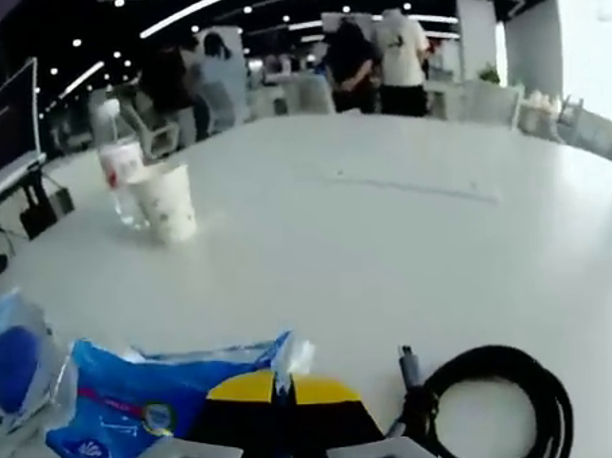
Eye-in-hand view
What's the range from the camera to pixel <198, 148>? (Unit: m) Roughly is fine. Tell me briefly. About 0.7 m.
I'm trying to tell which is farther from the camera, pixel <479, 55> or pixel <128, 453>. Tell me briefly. Pixel <479, 55>, it's more distant.
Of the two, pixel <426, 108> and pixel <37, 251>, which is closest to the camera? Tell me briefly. Pixel <37, 251> is closest.
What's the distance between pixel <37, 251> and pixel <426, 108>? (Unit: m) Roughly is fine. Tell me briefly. Roughly 2.6 m in a straight line.
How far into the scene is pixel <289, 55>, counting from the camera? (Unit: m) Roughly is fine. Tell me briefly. The depth is 2.9 m.
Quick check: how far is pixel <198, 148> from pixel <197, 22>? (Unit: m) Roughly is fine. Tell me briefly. About 4.9 m.
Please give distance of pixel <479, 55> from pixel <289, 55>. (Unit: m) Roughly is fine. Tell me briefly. approx 3.5 m
